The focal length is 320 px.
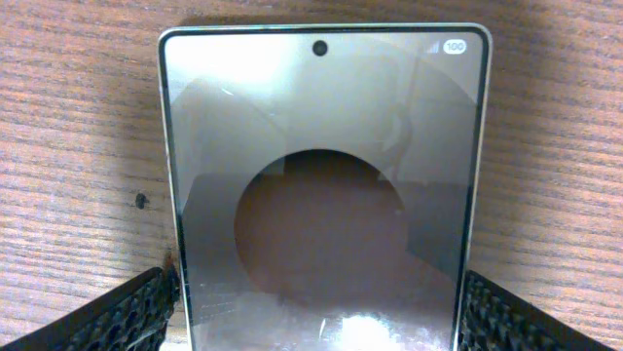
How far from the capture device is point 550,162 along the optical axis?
8.8 cm

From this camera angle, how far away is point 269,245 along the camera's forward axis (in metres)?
0.09

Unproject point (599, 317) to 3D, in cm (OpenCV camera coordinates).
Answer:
(9.0, 4.4, 9.9)

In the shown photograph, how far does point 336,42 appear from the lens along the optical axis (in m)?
0.08

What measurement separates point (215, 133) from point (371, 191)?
0.146 feet

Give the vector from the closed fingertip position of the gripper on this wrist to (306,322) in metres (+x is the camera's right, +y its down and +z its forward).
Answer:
(-0.001, 0.011, 0.000)

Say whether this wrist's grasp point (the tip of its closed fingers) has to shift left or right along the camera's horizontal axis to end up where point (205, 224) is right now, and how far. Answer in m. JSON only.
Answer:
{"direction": "left", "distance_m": 0.030}

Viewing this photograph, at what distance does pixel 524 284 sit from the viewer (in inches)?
3.79

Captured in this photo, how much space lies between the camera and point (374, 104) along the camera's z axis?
0.265ft

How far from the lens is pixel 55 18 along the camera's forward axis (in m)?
0.08

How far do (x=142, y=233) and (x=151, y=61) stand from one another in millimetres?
49

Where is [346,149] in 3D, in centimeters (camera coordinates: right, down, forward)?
(0.8, -0.7, 8.4)

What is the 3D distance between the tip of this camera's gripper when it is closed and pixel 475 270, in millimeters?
50

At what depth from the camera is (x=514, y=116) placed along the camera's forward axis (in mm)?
85

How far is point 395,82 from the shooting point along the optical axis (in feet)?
0.26

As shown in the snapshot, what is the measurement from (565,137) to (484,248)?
3.8cm

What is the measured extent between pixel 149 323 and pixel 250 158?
56 mm

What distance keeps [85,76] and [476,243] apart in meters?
0.12

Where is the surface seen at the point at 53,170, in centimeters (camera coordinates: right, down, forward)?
(-7.5, -0.2, 8.9)

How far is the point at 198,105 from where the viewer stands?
8.1 cm

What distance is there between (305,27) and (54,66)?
0.07m
